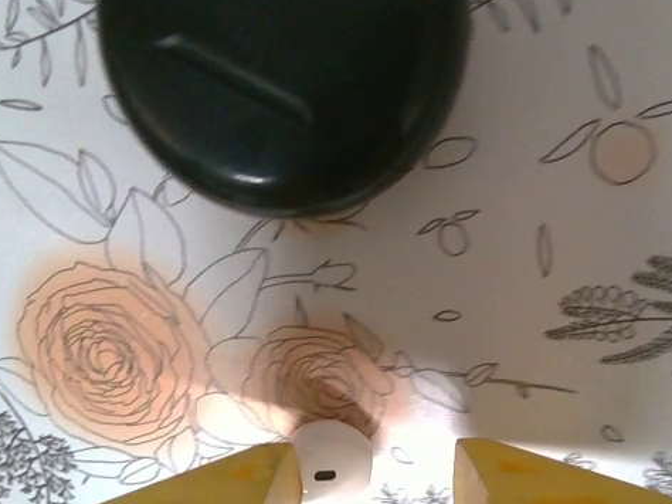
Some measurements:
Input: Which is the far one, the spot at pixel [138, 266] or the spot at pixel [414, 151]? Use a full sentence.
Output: Measured from the camera, the farther of the spot at pixel [138, 266] and the spot at pixel [414, 151] is the spot at pixel [138, 266].
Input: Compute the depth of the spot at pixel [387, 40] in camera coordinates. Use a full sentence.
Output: Measured from the camera, the spot at pixel [387, 40] is 0.065 m away.
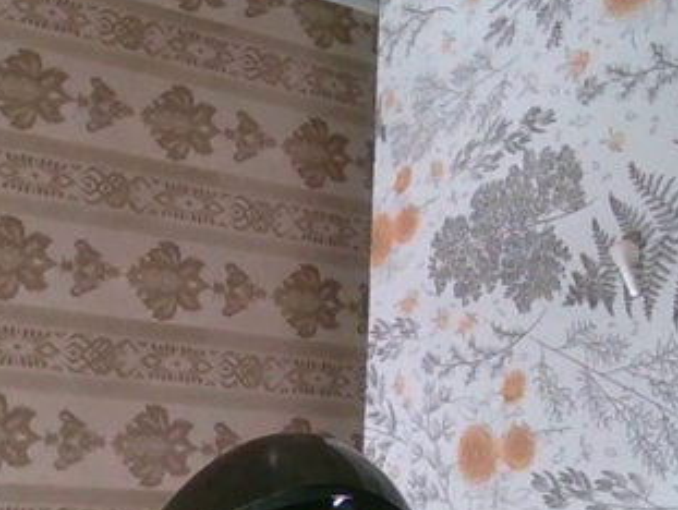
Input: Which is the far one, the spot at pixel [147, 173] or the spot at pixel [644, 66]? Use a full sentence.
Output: Measured from the camera, the farther of the spot at pixel [147, 173] and the spot at pixel [644, 66] is the spot at pixel [147, 173].
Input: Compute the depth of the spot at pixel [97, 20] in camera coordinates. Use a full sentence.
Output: Measured from the camera, the spot at pixel [97, 20] is 0.740 m away.
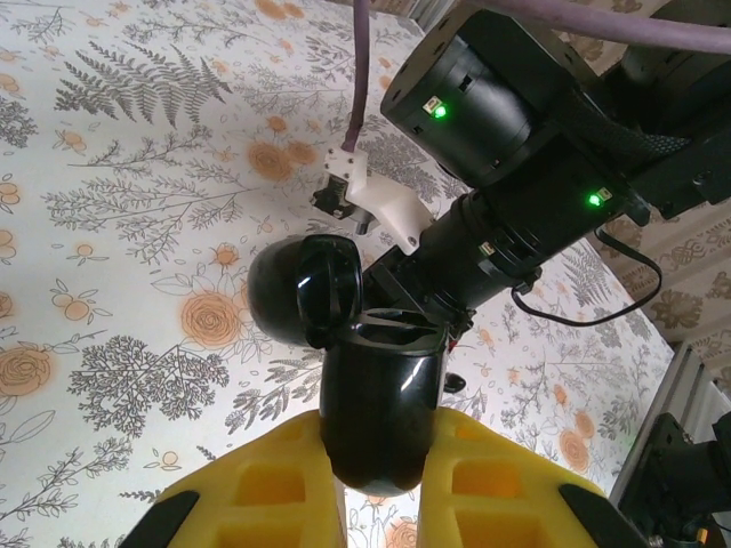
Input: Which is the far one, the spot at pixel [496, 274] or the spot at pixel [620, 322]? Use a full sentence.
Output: Measured from the camera, the farther of the spot at pixel [496, 274] and the spot at pixel [620, 322] is the spot at pixel [620, 322].
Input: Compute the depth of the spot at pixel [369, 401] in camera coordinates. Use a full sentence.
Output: Measured from the camera, the spot at pixel [369, 401] is 0.069 m away.
